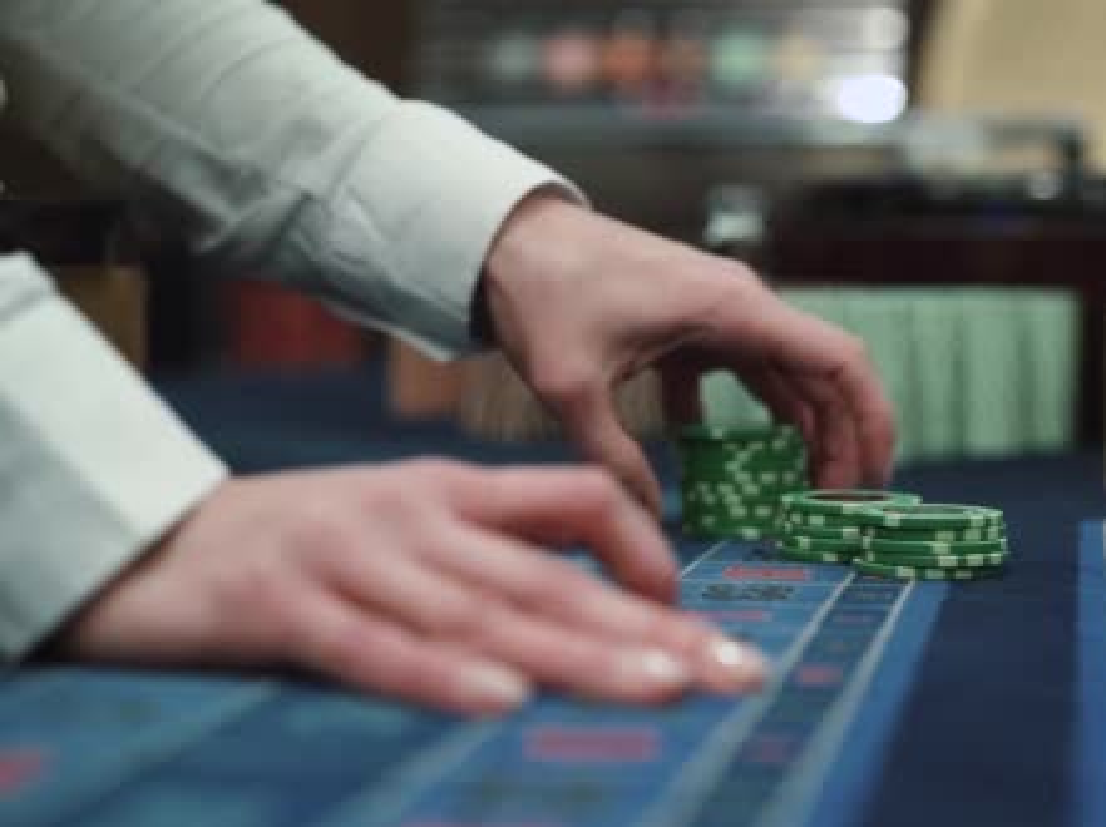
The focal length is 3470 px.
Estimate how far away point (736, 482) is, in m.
1.101
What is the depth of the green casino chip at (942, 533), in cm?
102.3
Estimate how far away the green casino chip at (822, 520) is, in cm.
103.9
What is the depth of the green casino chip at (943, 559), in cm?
102.2
